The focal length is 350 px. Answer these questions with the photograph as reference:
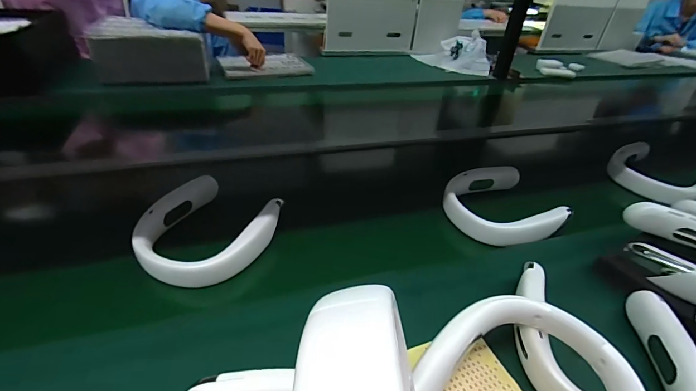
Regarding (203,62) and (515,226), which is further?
(203,62)

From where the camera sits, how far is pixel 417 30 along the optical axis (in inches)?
63.87

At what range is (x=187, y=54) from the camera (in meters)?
1.128

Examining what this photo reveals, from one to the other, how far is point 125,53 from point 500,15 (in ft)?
6.579

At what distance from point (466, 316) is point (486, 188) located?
40.3 centimetres

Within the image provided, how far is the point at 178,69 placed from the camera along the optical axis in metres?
1.157

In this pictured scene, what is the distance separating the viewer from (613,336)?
1.571 ft

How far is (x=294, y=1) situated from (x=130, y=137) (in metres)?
1.559

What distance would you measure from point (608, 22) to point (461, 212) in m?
2.000

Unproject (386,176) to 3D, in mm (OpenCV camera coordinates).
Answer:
(236, -119, 2165)

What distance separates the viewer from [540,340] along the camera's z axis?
0.395 metres

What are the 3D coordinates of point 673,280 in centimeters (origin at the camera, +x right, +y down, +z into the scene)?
(45.1, 11.9, 48.6)

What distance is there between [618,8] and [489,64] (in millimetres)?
990

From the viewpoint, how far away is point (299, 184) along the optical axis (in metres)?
1.813

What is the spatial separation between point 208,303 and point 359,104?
4.658 feet

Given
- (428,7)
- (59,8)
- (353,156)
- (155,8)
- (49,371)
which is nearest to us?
(49,371)

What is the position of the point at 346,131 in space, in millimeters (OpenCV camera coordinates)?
(-7, -328, 1801)

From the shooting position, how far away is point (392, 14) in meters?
1.571

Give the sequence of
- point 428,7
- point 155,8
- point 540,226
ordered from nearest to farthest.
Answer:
point 540,226 < point 155,8 < point 428,7

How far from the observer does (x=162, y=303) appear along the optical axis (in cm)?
47.0

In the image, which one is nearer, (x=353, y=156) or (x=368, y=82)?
(x=368, y=82)

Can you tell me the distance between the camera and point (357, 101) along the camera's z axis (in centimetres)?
174.5

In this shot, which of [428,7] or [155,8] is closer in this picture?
[155,8]
